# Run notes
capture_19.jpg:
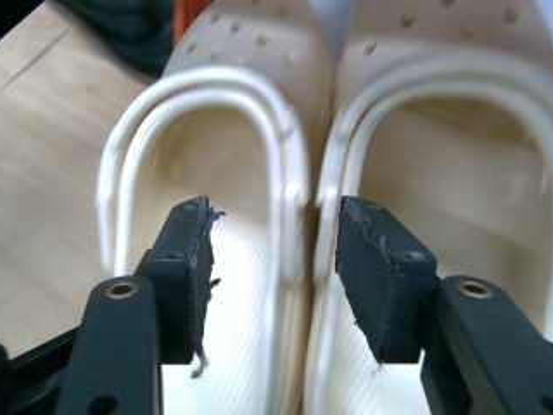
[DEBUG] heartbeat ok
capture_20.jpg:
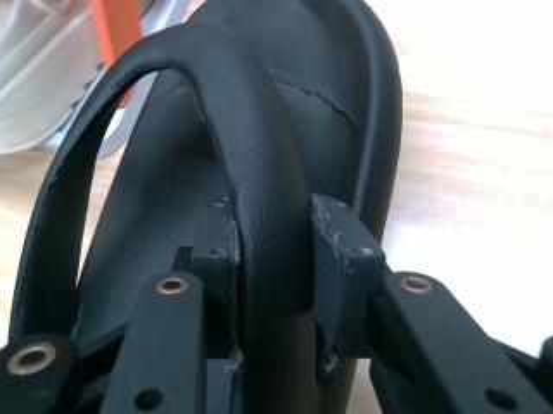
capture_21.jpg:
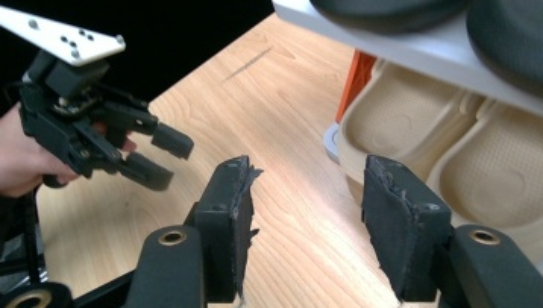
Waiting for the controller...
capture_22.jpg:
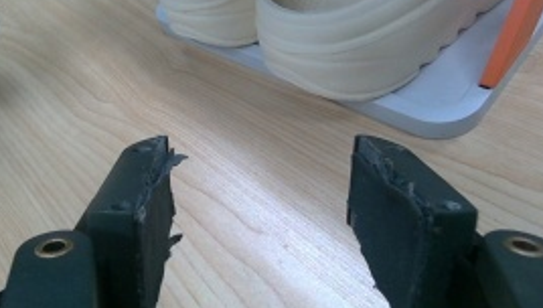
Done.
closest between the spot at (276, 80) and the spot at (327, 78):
the spot at (327, 78)
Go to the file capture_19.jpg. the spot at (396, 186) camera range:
7.2in
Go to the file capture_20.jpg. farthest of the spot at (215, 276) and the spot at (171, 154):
the spot at (171, 154)
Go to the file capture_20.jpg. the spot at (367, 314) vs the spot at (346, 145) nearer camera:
the spot at (367, 314)
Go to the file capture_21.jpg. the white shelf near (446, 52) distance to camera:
5.5in
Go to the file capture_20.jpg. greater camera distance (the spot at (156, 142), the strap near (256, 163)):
the spot at (156, 142)
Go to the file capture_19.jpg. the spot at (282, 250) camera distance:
5.5in
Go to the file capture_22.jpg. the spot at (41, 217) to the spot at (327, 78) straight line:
7.1in
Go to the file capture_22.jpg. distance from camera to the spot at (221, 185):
9.2in
